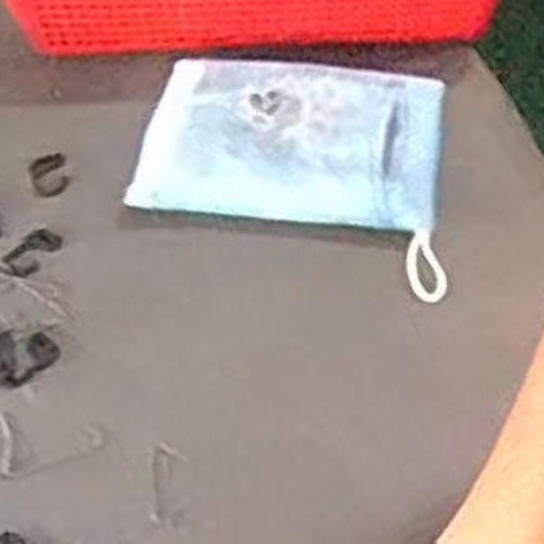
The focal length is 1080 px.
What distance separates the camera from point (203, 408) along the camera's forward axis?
53.4 centimetres

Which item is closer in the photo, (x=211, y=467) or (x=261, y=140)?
(x=211, y=467)

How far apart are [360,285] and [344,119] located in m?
0.103

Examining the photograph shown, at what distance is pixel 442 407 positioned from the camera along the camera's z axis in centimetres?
52.4

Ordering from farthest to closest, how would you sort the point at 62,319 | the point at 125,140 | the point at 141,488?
the point at 125,140 > the point at 62,319 > the point at 141,488

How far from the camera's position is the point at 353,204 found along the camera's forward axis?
1.919 feet

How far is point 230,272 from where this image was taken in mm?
584

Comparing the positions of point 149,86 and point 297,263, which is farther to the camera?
point 149,86

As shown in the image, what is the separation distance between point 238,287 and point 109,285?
6.8cm

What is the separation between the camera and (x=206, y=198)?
0.597m

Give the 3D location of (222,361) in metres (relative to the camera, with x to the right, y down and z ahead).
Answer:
(-0.023, 0.043, 0.551)

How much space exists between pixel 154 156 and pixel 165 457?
16.9 cm

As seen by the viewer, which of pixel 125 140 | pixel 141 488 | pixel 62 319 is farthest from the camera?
pixel 125 140

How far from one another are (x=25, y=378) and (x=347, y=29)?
28.1 centimetres

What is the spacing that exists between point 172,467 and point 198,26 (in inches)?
11.15

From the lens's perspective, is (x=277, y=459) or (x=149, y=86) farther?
(x=149, y=86)

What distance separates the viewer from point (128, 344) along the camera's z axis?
56.2cm

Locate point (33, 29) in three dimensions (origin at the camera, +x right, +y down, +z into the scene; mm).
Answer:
(-145, -148, 672)

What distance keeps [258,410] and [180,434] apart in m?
0.038

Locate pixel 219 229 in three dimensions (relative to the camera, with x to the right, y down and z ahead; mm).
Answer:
(-28, -24, 599)

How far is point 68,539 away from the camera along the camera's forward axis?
501 millimetres

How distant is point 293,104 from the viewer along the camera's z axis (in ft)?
2.043

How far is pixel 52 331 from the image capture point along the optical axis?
0.569m
